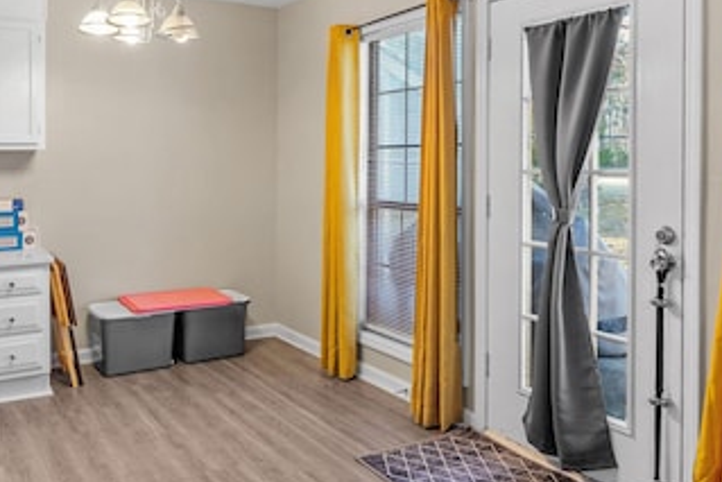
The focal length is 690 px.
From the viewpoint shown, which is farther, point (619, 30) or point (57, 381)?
point (57, 381)

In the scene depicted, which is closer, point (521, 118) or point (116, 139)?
point (521, 118)

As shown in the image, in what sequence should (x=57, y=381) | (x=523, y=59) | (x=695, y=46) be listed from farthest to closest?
1. (x=57, y=381)
2. (x=523, y=59)
3. (x=695, y=46)

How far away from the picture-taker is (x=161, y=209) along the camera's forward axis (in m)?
4.84

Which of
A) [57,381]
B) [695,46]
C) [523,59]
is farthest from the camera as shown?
[57,381]

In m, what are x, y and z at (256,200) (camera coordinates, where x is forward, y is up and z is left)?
(5.30, 0.33, 0.83)

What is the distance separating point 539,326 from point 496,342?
0.37 meters

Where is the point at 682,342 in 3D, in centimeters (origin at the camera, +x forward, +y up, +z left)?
(279, -37, -119)

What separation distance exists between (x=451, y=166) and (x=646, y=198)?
3.33 ft

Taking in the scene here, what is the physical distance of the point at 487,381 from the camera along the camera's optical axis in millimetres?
3607

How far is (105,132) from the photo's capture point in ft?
14.9

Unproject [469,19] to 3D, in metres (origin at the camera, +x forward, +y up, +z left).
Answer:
(3.53, 1.15, -0.55)

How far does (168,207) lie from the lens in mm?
4874

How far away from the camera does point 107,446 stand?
3298 mm

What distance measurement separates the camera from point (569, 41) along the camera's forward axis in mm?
3020

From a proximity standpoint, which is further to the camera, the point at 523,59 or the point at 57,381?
the point at 57,381

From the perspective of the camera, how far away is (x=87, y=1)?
14.2 ft

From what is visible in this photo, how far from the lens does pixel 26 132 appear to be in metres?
3.92

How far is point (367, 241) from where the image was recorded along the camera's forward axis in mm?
4545

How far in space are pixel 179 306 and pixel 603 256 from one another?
2.71 m

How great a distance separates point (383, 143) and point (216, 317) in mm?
1667

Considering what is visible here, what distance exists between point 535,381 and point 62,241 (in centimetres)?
309

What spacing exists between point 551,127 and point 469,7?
0.85 m
